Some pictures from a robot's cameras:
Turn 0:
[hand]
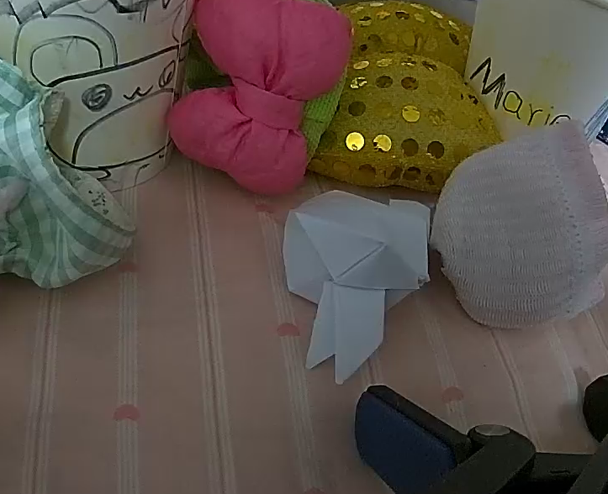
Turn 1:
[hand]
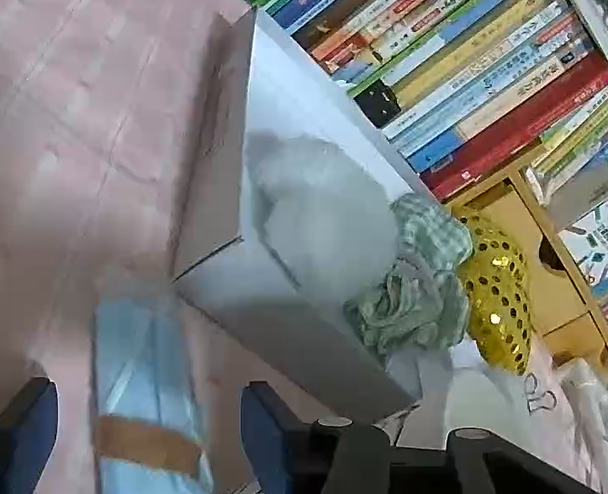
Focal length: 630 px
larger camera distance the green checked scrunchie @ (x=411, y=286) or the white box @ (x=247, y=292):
The green checked scrunchie
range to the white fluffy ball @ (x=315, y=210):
285 mm
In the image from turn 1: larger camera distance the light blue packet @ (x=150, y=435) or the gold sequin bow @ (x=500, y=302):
The gold sequin bow
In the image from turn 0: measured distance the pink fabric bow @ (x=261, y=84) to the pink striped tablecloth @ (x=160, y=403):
91 mm
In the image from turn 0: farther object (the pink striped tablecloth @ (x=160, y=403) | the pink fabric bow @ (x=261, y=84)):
The pink fabric bow
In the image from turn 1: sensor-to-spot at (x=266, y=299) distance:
224 mm
